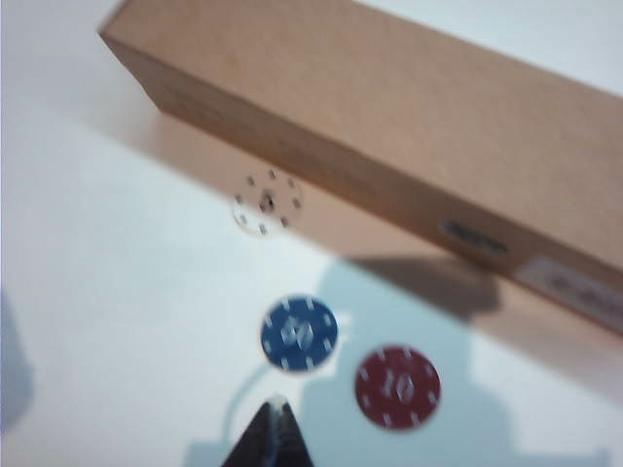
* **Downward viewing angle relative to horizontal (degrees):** 72°
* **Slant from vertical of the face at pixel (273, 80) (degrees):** 90°
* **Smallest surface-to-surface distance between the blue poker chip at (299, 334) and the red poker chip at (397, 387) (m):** 0.015 m
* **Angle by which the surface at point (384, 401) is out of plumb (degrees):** 88°
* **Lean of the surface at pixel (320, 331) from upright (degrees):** 89°
